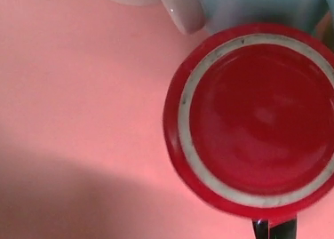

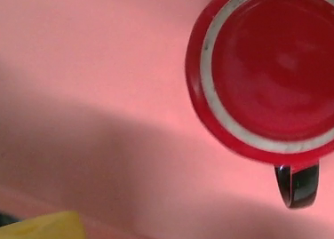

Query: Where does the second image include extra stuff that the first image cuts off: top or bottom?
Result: bottom
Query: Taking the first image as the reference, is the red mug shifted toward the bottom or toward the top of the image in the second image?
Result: toward the top
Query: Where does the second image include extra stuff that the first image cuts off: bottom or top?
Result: bottom
